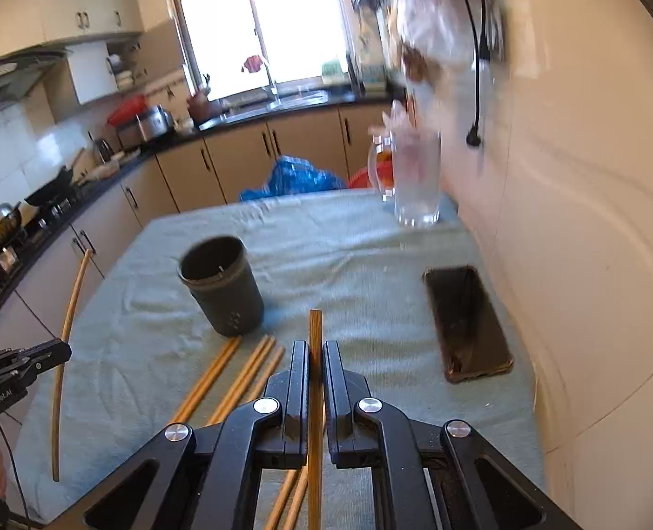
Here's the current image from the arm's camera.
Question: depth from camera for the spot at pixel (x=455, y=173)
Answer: It's 0.76 metres away.

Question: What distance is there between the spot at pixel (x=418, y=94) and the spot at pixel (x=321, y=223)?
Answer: 0.86 metres

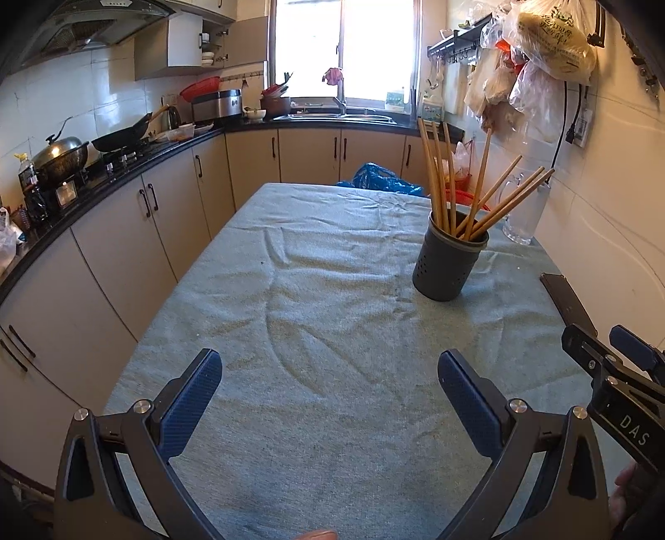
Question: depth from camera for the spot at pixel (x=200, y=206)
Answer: It's 1.24 metres away.

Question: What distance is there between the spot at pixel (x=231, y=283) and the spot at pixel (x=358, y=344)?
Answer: 0.19 metres

